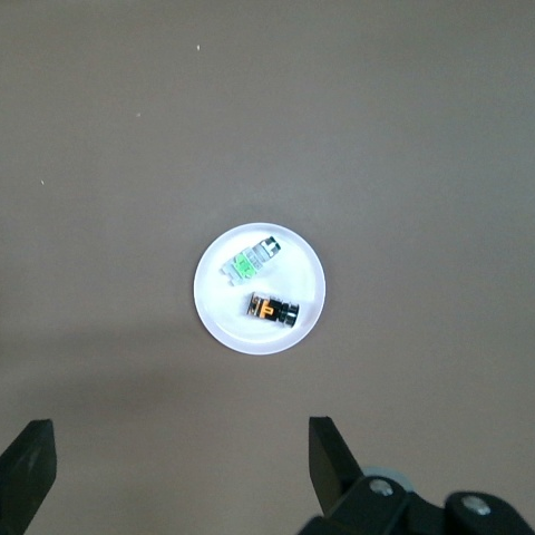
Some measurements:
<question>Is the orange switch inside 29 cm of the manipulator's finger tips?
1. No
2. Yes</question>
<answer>1. No</answer>
